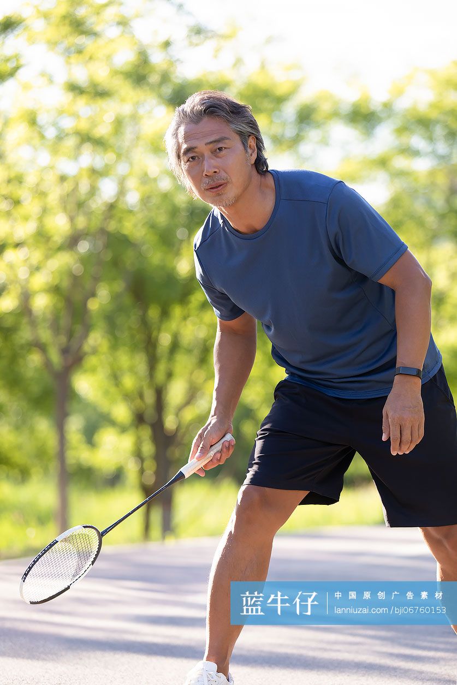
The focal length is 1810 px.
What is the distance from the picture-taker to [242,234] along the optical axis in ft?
20.2

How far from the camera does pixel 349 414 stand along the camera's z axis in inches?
244

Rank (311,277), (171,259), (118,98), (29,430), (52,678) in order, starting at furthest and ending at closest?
(29,430)
(171,259)
(118,98)
(52,678)
(311,277)

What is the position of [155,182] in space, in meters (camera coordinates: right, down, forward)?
(-1.07, -2.35, 26.59)

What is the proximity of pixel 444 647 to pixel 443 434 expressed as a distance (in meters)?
2.59

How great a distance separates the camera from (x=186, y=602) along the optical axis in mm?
10555

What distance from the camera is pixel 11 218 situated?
75.6 ft

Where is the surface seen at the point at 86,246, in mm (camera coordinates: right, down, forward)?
(-2016, -1357, 25687)

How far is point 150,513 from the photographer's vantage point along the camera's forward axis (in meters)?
34.7

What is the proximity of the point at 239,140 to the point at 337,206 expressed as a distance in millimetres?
495

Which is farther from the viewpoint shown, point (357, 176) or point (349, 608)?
point (357, 176)

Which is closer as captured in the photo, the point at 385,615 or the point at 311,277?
the point at 311,277

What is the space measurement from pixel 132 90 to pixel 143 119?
98 centimetres

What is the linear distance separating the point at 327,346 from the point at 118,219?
65.0 ft

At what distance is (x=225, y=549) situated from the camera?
5.91m

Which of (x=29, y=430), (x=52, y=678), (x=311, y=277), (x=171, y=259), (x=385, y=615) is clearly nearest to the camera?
(x=311, y=277)

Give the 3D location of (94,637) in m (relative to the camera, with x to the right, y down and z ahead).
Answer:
(-0.65, 1.42, 8.74)

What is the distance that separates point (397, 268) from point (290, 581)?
625 centimetres

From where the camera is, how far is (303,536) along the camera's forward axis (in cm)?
1672

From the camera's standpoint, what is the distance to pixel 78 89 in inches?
848

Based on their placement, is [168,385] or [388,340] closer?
[388,340]

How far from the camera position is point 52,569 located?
21.0 feet

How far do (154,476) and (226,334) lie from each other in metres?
25.3
